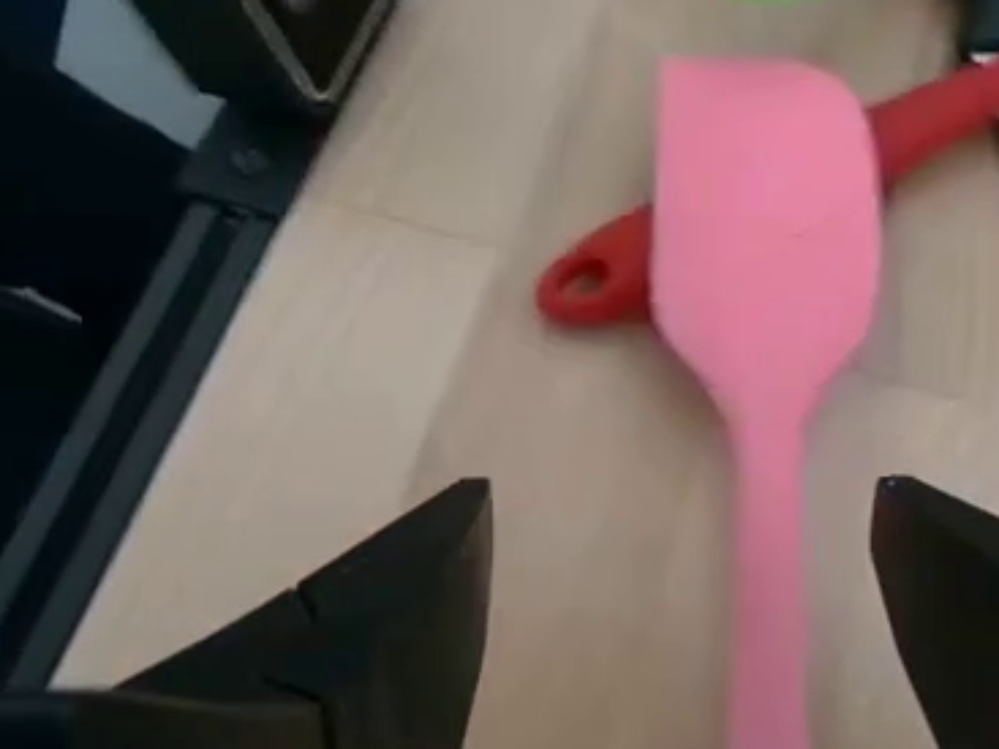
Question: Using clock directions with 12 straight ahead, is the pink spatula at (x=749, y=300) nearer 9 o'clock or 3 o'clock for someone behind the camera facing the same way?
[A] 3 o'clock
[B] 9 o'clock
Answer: [A] 3 o'clock

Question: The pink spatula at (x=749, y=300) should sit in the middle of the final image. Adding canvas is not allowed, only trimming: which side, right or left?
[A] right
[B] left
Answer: [B] left

